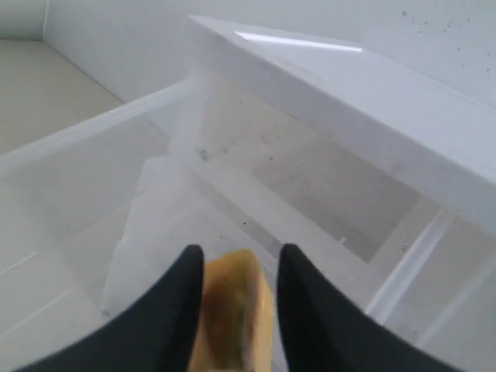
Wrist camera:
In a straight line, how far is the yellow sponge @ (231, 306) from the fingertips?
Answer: approx. 0.014 meters
